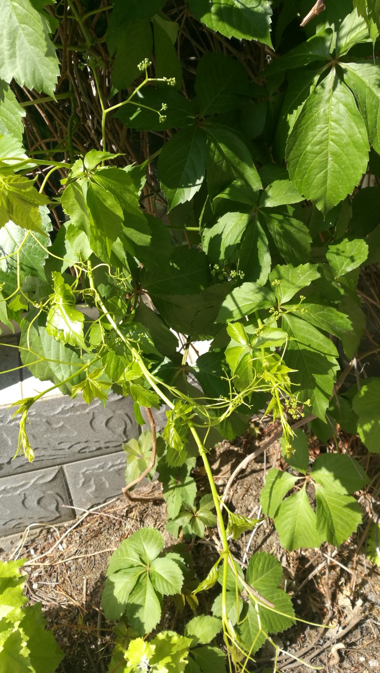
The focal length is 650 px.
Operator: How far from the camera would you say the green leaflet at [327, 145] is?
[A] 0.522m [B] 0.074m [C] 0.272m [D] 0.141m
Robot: A
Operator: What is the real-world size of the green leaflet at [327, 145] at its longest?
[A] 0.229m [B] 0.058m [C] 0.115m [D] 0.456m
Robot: C
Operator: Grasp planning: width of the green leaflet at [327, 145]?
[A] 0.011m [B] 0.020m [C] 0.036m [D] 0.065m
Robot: D
